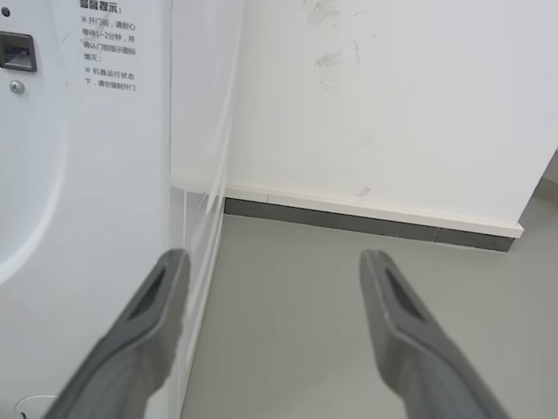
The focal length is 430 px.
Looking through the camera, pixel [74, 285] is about 34.4 centimetres away.
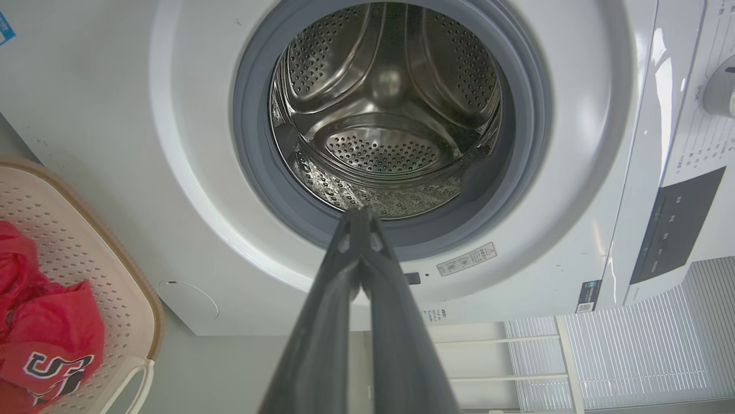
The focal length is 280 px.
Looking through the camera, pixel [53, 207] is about 30.8 centimetres away.
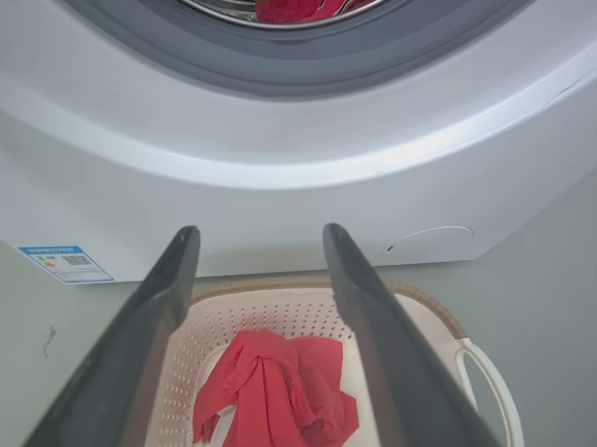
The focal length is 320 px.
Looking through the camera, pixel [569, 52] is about 22.6 centimetres away.
